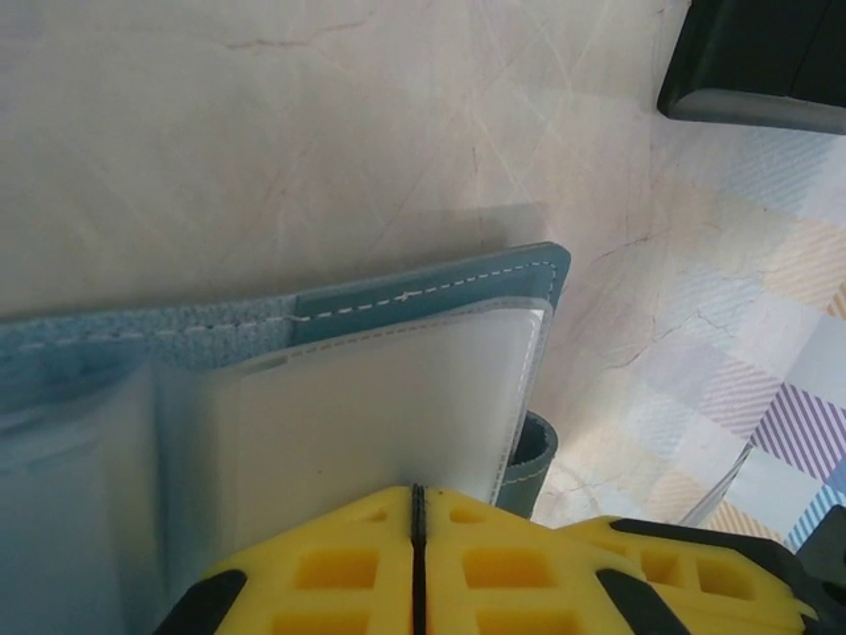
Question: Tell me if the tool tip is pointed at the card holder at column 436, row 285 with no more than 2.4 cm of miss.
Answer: no

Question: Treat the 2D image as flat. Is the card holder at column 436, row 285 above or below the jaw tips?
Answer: above

